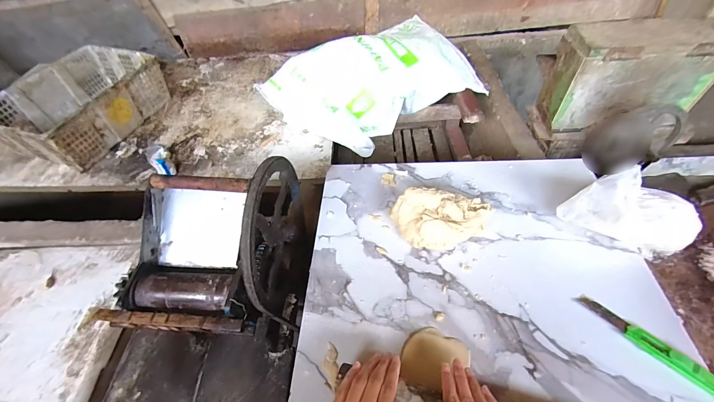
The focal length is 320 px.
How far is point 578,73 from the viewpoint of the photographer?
30.96 inches

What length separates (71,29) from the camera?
131.4cm

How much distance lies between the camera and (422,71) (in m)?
0.994

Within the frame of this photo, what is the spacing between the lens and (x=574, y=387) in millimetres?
373

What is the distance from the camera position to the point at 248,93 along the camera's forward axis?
1.239 m

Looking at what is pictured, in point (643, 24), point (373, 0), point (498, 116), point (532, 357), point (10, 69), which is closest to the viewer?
point (532, 357)

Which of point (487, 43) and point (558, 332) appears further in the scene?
point (487, 43)

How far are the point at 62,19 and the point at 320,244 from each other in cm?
159.4

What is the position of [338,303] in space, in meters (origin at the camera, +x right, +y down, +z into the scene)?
(-0.026, 0.151, 0.466)

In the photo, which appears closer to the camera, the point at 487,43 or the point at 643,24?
the point at 643,24

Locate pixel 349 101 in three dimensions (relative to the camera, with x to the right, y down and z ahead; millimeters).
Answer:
(-23, -317, 1009)

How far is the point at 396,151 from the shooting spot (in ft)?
4.000

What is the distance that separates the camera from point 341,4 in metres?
1.349

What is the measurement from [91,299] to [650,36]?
146.5 centimetres

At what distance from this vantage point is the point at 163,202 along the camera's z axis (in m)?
0.545

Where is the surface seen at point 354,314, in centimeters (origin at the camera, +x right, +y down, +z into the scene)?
(-0.3, 16.3, 45.5)

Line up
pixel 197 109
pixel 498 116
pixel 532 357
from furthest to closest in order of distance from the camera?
pixel 197 109
pixel 498 116
pixel 532 357

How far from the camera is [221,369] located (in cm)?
63.0

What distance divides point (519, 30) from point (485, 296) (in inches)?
58.94

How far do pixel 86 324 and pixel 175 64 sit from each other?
45.92 inches

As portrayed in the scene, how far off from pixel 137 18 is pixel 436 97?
1.290 metres

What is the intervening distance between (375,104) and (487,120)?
0.425m

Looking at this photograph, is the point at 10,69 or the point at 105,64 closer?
the point at 105,64
